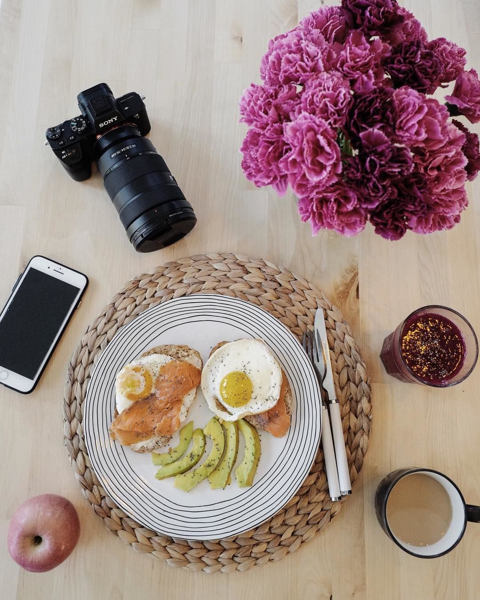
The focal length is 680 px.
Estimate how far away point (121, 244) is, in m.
0.845
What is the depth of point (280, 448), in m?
0.749
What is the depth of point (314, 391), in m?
0.756
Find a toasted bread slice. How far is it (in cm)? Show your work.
Pixel: (188, 399)
Edges: (151, 450), (185, 346)
Size in the image = √((185 − 151)² + (450 − 346)²) = 109 px
True size ≈ 12.3 cm
Distance = focal length × true size ÷ size in the image = 680 × 12.3 ÷ 109 = 76.7 cm
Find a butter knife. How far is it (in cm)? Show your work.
Pixel: (334, 406)
Edges: (319, 308), (346, 495)
Size in the image = √((346 − 319)² + (495 − 308)²) = 189 px
True size ≈ 21.1 cm
Distance = focal length × true size ÷ size in the image = 680 × 21.1 ÷ 189 = 75.9 cm
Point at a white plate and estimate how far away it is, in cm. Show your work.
Pixel: (202, 499)
Edges: (195, 538), (209, 294)
Size in the image = √((209 − 195)² + (538 − 294)²) = 244 px
True size ≈ 27.0 cm
Distance = focal length × true size ÷ size in the image = 680 × 27.0 ÷ 244 = 75.2 cm
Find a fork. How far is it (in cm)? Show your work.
Pixel: (326, 420)
Edges: (310, 331), (337, 499)
Size in the image = √((337 − 310)² + (499 − 331)²) = 170 px
True size ≈ 18.9 cm
Distance = focal length × true size ÷ size in the image = 680 × 18.9 ÷ 170 = 75.6 cm
